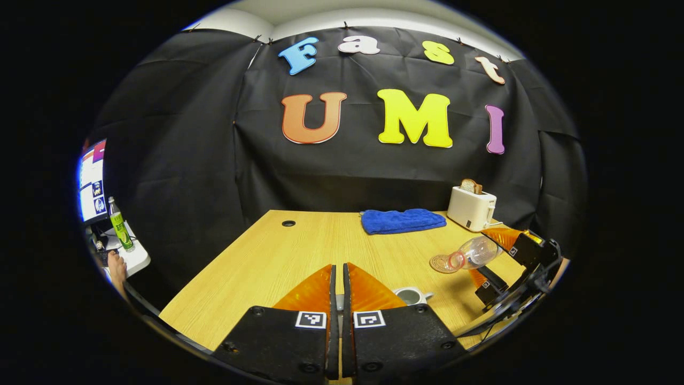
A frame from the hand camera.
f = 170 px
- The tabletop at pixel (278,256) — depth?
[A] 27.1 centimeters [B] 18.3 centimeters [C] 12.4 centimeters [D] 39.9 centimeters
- D
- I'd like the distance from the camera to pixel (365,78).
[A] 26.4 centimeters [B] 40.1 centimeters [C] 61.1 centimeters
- C
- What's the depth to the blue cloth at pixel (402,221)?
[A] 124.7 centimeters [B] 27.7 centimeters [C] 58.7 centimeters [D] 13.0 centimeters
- C
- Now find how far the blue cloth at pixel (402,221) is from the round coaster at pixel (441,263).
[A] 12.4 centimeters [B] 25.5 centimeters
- B
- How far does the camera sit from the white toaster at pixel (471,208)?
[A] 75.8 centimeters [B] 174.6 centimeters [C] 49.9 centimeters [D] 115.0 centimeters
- C
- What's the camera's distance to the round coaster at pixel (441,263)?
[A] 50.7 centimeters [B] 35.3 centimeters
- B
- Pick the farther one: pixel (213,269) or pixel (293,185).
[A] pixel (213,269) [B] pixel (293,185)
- B
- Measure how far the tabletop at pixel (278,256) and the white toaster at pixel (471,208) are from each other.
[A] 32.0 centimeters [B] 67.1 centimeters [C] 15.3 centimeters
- B
